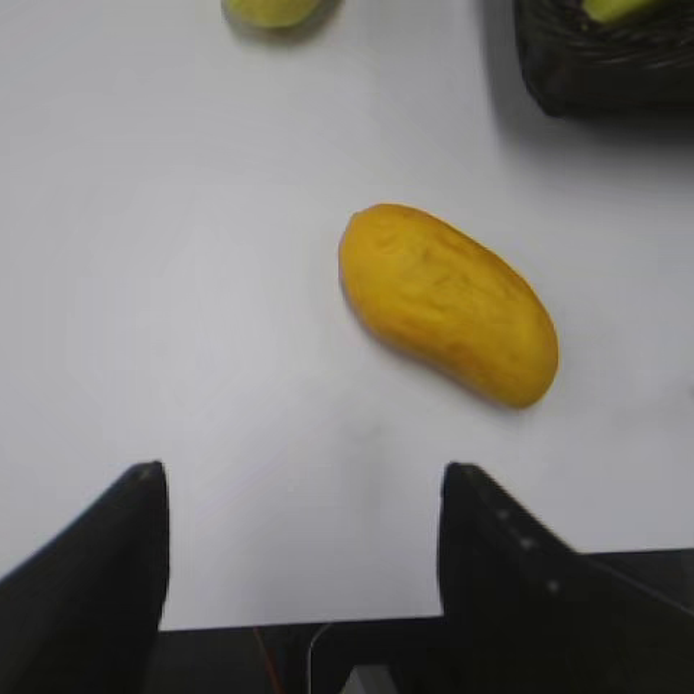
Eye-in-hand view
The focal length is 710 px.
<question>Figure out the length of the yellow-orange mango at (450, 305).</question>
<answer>120 mm</answer>
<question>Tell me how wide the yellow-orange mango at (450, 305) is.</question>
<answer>64 mm</answer>
